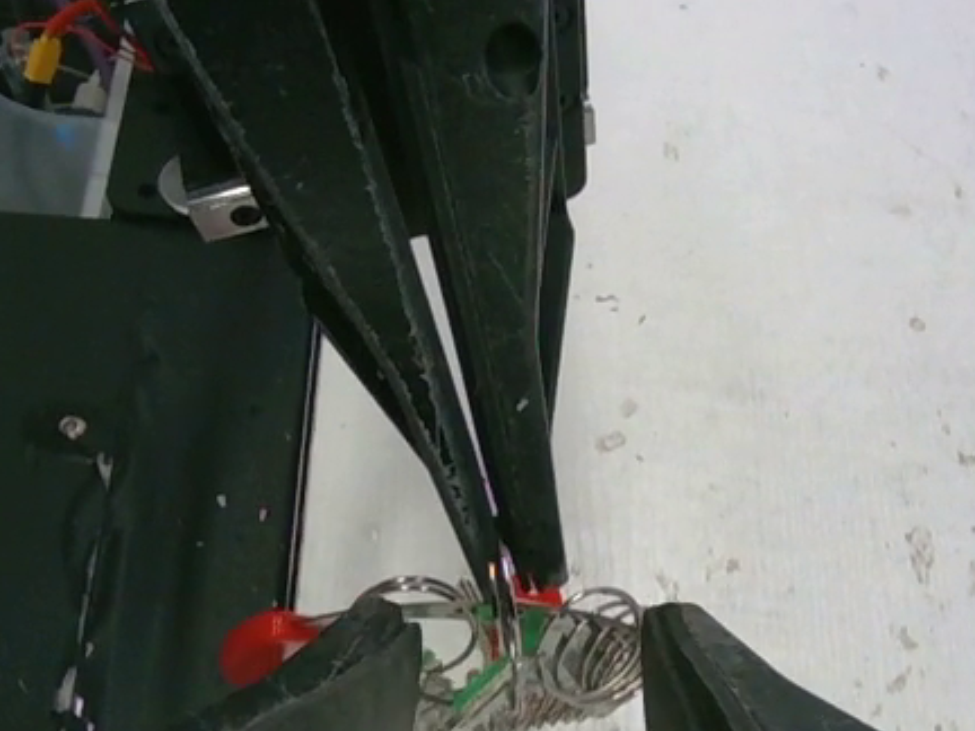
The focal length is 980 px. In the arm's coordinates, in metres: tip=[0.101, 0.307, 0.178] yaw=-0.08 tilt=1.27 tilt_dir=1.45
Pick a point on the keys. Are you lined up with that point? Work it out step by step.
Keys: at (484, 680)
Where the gripper would land if it went straight down: (507, 663)
Gap right in the picture ~ -0.004 m
Gap up in the picture ~ -0.002 m
Picture right, in the arm's axes = (cos(yaw), sin(yaw)) = (cos(-0.08), sin(-0.08)) = (0.997, -0.080)
Picture up, in the arm's axes = (-sin(yaw), cos(yaw)) = (0.080, 0.997)
Move = gap right * picture right + gap up * picture up = -0.004 * (0.997, -0.080) + (-0.002) * (0.080, 0.997) = (-0.004, -0.002) m
Goal = tip + move = (0.101, 0.307) + (-0.004, -0.002) = (0.097, 0.305) m
Length of the move = sqrt((-0.004)**2 + (-0.002)**2) = 0.004 m
Lined up (within 0.02 m)? 0.004 < 0.02, so yes
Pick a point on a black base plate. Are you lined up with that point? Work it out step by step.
Black base plate: at (48, 529)
Where the gripper would land if it went straight down: (507, 663)
Gap right in the picture ~ -0.139 m
Gap up in the picture ~ 0.076 m
Picture right, in the arm's axes = (cos(yaw), sin(yaw)) = (cos(-0.08), sin(-0.08)) = (0.997, -0.080)
Picture up, in the arm's axes = (-sin(yaw), cos(yaw)) = (0.080, 0.997)
Move = gap right * picture right + gap up * picture up = -0.139 * (0.997, -0.080) + 0.076 * (0.080, 0.997) = (-0.133, 0.087) m
Goal = tip + move = (0.101, 0.307) + (-0.133, 0.087) = (-0.032, 0.394) m
Length of the move = sqrt((-0.133)**2 + 0.087**2) = 0.159 m
Lined up (within 0.02 m)? 0.159 >= 0.02, so no
